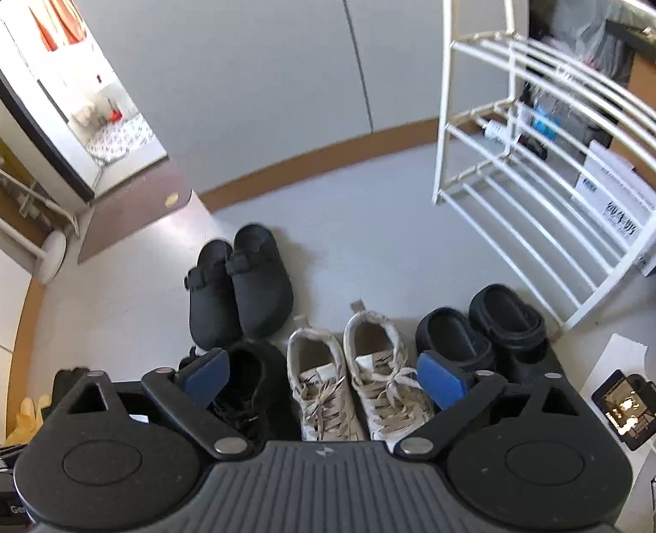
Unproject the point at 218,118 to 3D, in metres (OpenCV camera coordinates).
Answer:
(-0.239, -0.325, 0.608)

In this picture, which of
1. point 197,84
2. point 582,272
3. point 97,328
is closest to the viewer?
point 582,272

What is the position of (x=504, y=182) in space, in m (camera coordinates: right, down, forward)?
(0.427, -0.206, 0.661)

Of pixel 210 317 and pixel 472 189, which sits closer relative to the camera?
pixel 210 317

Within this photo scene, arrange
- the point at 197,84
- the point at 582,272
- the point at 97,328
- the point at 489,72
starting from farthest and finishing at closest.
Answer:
1. the point at 97,328
2. the point at 489,72
3. the point at 197,84
4. the point at 582,272

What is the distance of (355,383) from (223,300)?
320 millimetres

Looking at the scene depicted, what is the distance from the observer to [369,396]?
402 millimetres

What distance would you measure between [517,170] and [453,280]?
379 mm

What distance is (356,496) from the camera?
0.041 meters

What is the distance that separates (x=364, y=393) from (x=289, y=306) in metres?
0.245

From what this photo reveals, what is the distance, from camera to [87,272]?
0.884m

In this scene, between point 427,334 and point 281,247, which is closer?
point 427,334

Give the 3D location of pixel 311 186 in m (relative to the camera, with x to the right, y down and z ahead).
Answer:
(-0.043, -0.208, 0.799)

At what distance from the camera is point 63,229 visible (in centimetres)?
110.2

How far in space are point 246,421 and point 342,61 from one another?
2.259 ft

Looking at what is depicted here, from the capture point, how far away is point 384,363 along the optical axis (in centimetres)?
42.8

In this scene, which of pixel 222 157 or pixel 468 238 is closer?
pixel 468 238

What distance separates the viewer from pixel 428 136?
765 mm

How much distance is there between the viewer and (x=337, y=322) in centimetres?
57.6

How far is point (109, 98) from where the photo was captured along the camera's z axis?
1767 millimetres

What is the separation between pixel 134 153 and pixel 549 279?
169.2 cm

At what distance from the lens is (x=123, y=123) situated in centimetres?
185.2

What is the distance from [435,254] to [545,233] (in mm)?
251
